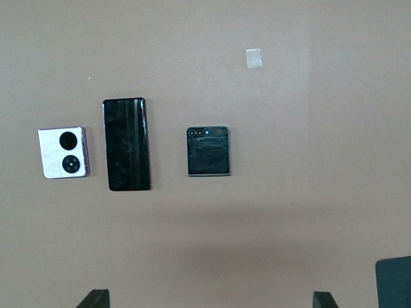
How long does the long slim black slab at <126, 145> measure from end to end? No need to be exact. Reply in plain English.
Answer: Probably 0.16 m.
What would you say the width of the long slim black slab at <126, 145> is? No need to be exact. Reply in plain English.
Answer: Probably around 0.07 m.
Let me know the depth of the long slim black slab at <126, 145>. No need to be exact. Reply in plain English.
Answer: 0.58 m or so.
